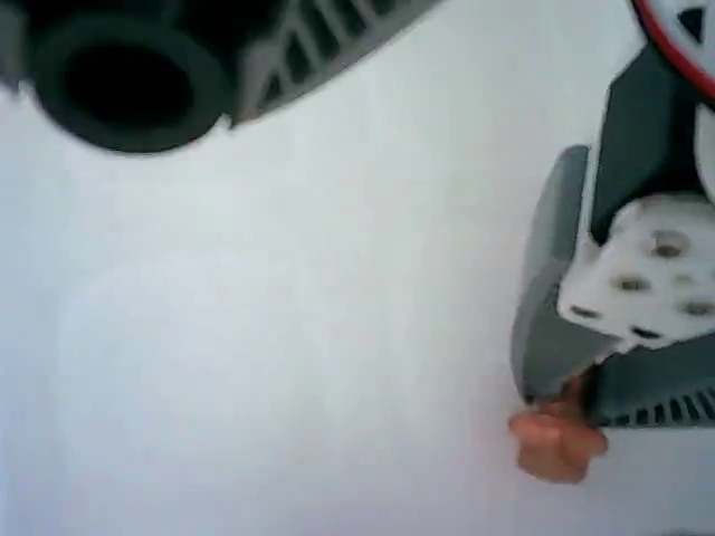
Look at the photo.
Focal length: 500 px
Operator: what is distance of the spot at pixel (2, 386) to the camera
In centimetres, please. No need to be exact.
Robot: That's 28 cm.
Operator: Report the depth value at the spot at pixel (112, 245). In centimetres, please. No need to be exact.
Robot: I'd say 25 cm.
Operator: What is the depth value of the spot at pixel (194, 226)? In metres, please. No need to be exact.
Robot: 0.25 m, roughly.
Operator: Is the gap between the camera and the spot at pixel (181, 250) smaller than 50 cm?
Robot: Yes.
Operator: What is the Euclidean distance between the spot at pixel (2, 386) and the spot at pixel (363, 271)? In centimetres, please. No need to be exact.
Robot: 21 cm or so.
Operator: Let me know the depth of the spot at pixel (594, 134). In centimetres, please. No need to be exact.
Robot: 22 cm.
